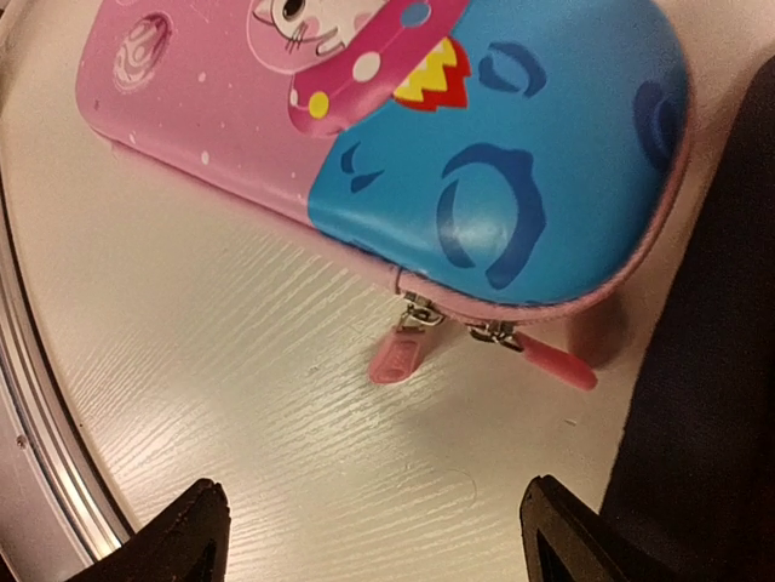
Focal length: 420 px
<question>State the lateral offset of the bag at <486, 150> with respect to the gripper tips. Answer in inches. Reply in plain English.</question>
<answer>The side offset from the fingertips to the bag at <486, 150> works out to 0.7 in right.</answer>
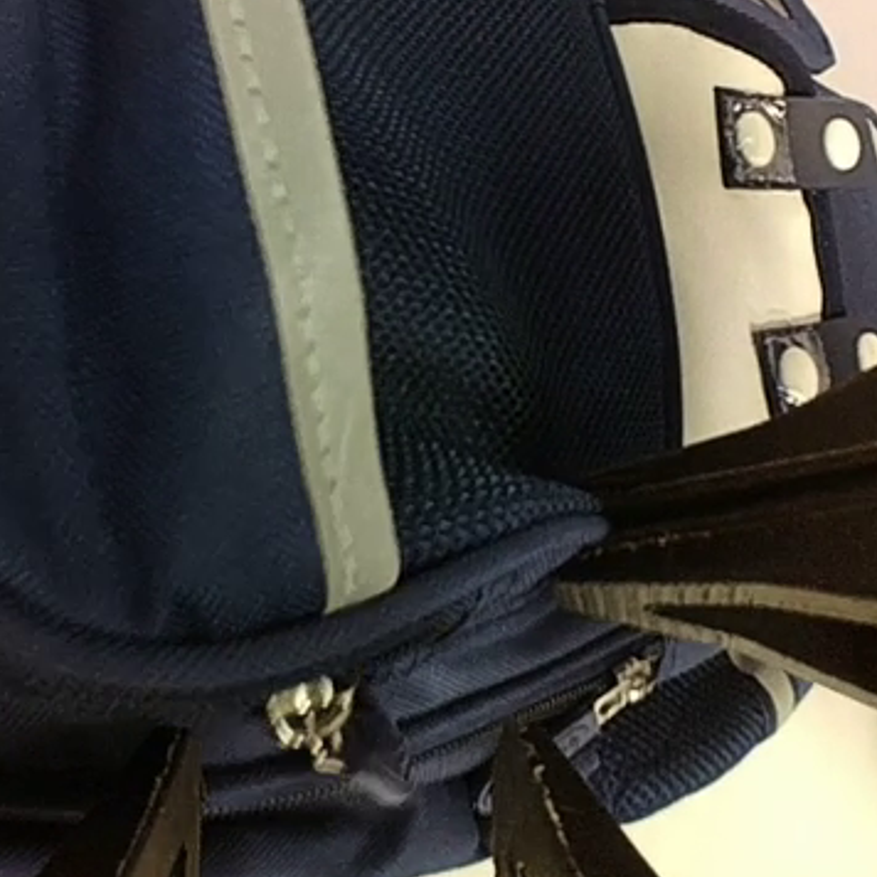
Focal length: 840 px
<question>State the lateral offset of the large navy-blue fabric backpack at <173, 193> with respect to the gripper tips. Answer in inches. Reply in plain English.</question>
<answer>The side offset from the fingertips to the large navy-blue fabric backpack at <173, 193> works out to 0.8 in left.</answer>
